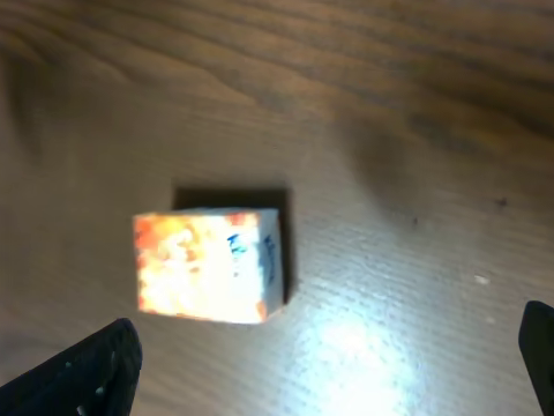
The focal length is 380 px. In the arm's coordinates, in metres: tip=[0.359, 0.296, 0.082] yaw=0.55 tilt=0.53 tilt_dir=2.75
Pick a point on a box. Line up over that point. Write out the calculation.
Box: at (210, 265)
Going straight down, the gripper lands at: (383, 277)
Offset right in the image ~ -0.075 m
Offset up in the image ~ 0.006 m
Image right, in the arm's axes = (cos(yaw), sin(yaw)) = (cos(0.55), sin(0.55)) = (0.853, 0.523)
Image up, in the arm's axes = (-sin(yaw), cos(yaw)) = (-0.523, 0.853)
Move = offset right * image right + offset up * image up = -0.075 * (0.853, 0.523) + 0.006 * (-0.523, 0.853) = (-0.067, -0.034) m
Target = tip + move = (0.359, 0.296) + (-0.067, -0.034) = (0.292, 0.262) m
Distance to move = sqrt((-0.067)**2 + (-0.034)**2) = 0.075 m
Lined up to begin with (within 0.02 m)? 0.075 >= 0.02, so no
